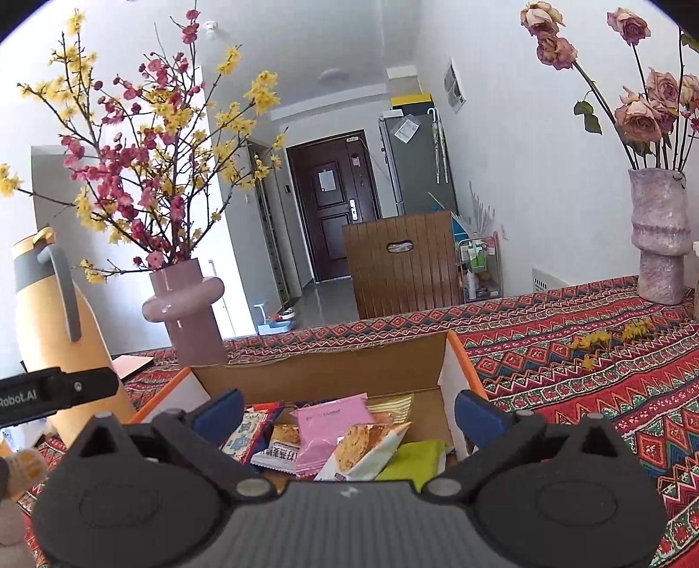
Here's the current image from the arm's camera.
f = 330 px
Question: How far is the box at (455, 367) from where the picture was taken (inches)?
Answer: 11.5

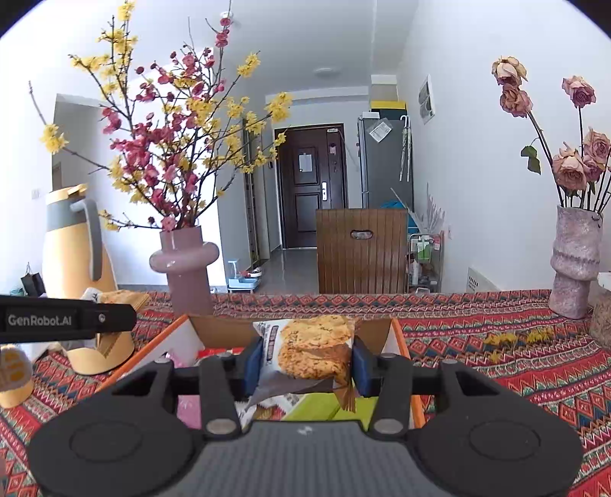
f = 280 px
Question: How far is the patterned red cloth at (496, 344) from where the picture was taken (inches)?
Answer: 15.3

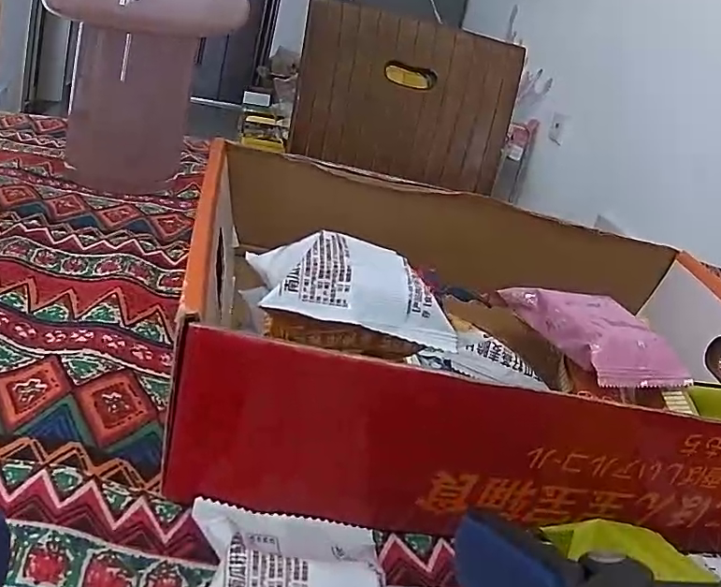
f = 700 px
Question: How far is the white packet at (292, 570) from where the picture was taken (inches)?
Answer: 6.7

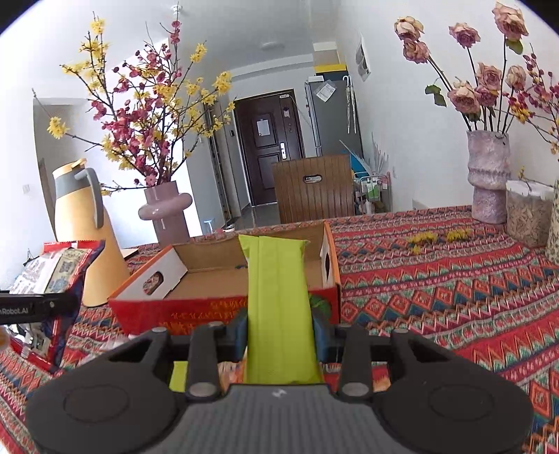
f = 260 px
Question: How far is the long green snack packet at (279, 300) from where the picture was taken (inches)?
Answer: 5.1

